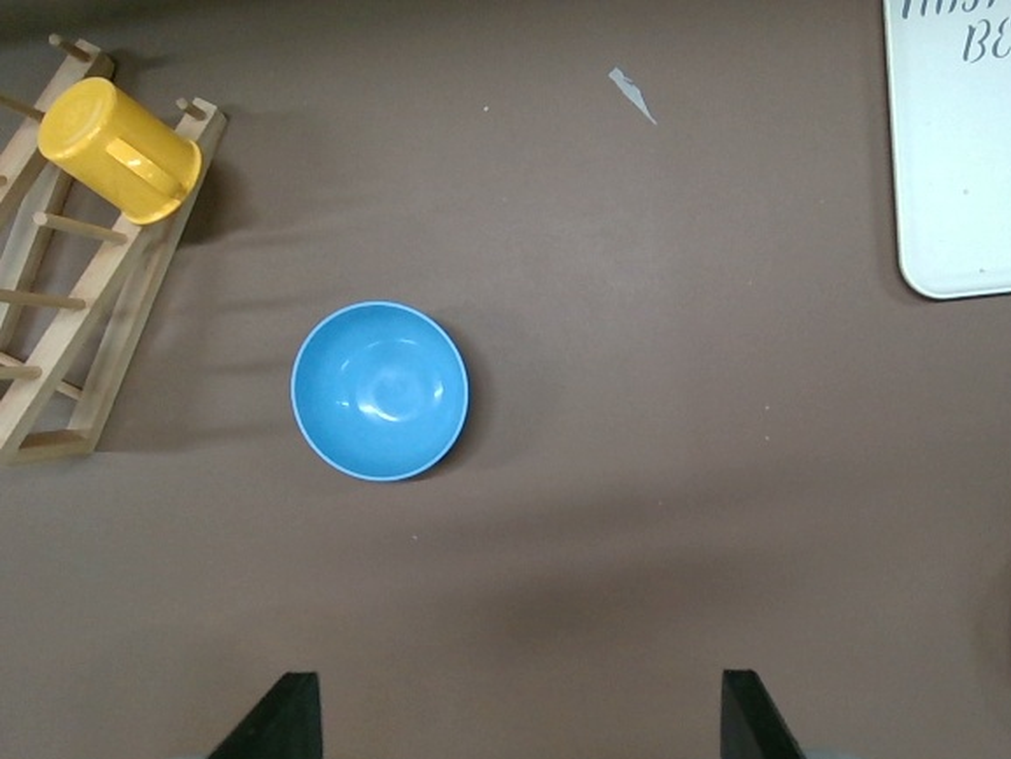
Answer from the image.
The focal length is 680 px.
**To pick up the blue bowl seen at (379, 377), how wide is it across?**
13.2 centimeters

**Along the viewing direction, how far away is the blue bowl seen at (379, 377)?**
55.0 centimeters

